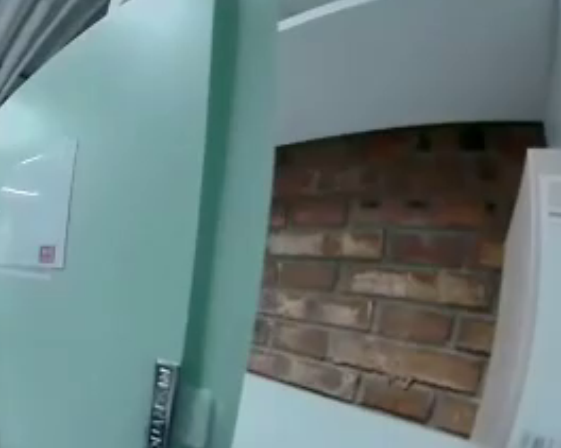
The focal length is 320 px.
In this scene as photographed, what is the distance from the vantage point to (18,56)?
172.2 cm

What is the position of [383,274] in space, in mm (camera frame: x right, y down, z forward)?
(168, 76, 549)

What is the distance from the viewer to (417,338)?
493 mm

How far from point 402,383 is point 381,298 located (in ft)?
0.442

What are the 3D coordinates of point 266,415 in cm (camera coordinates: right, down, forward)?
(-0.4, 30.6, 47.8)

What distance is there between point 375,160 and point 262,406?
1.512ft

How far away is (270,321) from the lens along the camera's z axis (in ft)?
2.016

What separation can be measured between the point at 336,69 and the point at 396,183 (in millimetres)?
228

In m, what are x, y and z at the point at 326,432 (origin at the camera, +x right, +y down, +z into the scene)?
(0.088, 0.295, 0.433)

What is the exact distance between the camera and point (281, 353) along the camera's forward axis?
1.915ft

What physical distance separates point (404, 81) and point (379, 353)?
0.381m

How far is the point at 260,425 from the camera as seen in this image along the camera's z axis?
47.3cm

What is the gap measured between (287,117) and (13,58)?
2385 mm

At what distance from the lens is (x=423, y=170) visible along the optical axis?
1.856 feet

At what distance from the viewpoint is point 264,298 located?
63.6cm

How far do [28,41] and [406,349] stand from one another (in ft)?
8.295

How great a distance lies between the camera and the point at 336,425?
1.414 feet

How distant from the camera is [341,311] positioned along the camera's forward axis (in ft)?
1.842
